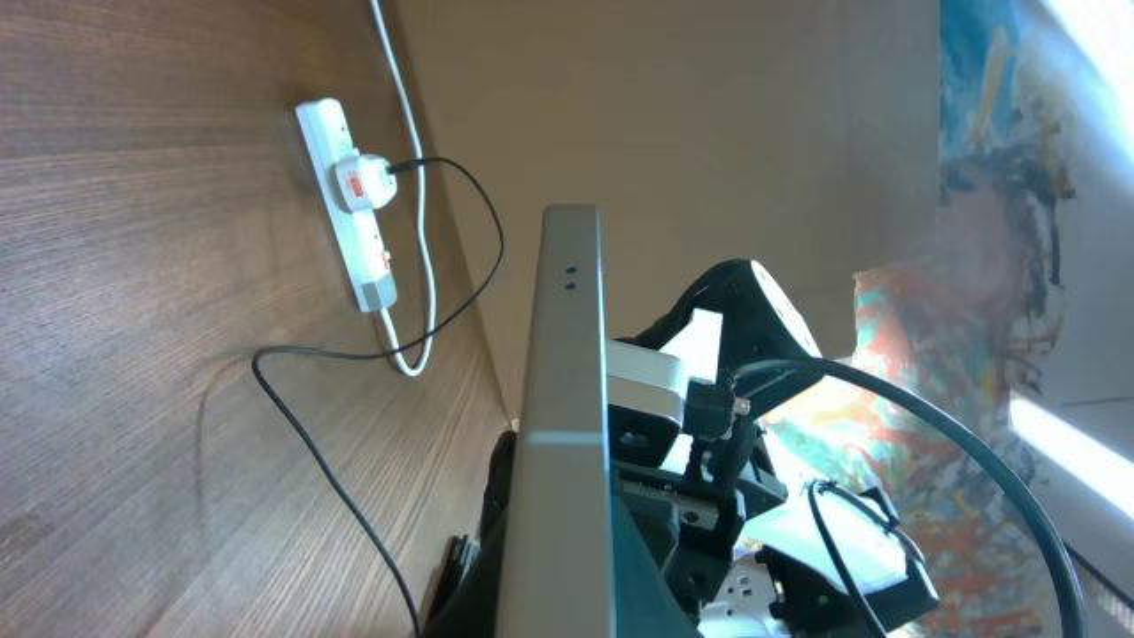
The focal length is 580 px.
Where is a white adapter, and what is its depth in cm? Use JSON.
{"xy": [357, 183], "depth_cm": 51.3}
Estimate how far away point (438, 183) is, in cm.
89.2
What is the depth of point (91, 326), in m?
0.282
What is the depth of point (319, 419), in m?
0.467
